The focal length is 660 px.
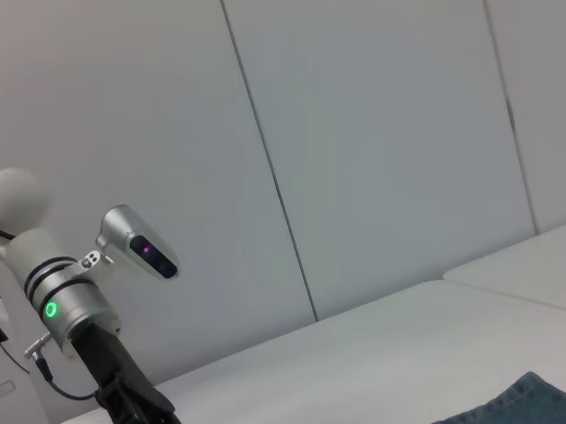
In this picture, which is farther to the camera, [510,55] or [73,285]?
[510,55]

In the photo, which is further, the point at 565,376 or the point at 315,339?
the point at 315,339

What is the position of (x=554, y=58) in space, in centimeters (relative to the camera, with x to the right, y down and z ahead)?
(41.7, -23.6, 103.4)

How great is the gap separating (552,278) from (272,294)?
14.51 inches

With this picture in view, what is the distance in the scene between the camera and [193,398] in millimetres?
784

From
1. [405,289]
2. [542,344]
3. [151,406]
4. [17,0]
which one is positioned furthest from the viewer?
[405,289]

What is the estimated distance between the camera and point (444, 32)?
977mm

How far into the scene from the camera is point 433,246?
3.295 ft

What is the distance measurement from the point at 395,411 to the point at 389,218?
0.419m

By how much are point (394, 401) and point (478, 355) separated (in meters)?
0.108

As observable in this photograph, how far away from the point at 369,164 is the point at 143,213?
1.084 feet

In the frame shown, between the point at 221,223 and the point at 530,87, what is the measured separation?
0.521m

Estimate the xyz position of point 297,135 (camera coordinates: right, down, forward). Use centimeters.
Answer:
(2.0, -10.7, 92.8)

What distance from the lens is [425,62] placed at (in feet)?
3.195

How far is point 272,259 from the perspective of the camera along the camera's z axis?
93.2 centimetres

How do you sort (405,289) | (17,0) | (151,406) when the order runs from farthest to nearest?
(405,289)
(17,0)
(151,406)

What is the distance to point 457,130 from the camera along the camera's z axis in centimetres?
99.9

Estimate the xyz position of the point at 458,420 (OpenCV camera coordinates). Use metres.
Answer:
(0.145, 0.173, 0.547)

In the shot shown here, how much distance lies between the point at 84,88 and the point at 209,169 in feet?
0.618

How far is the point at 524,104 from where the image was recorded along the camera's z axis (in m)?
1.027

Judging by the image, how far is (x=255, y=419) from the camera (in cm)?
67.6

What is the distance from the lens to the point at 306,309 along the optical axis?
37.54 inches

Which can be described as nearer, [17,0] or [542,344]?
[542,344]
